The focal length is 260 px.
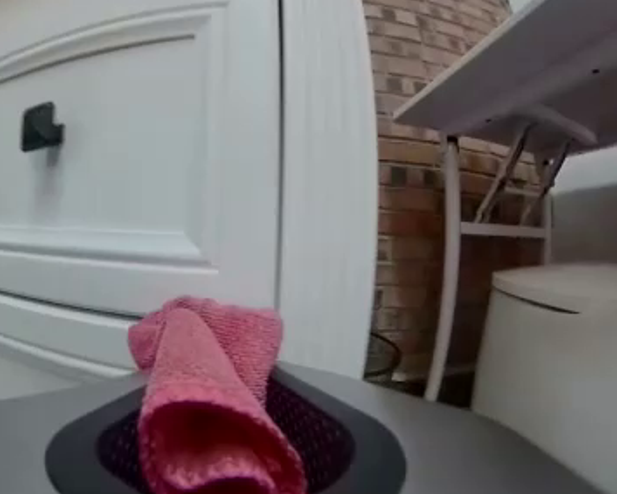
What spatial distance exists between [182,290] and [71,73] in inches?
6.69

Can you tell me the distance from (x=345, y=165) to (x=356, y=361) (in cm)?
10.7

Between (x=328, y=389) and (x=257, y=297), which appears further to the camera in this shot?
(x=257, y=297)

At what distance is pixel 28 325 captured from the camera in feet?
0.37

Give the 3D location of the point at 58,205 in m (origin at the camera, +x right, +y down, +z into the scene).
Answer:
(-0.157, -0.026, 0.117)

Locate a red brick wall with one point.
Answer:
[420, 7]

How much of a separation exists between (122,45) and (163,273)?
0.15m

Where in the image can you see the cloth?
(205,406)

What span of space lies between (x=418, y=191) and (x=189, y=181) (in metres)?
0.67

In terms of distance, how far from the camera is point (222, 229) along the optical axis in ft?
0.43

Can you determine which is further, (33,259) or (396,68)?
(396,68)

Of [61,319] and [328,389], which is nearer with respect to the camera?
[328,389]

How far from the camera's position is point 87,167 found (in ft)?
0.39

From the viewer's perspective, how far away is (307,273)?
13.8 centimetres

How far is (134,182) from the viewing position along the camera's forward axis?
125mm

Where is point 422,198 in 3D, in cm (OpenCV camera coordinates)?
(30.0, -12.3, 68.7)

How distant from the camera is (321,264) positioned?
0.14 metres

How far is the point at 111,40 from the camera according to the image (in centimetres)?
11.0

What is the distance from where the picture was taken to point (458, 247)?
0.57 m
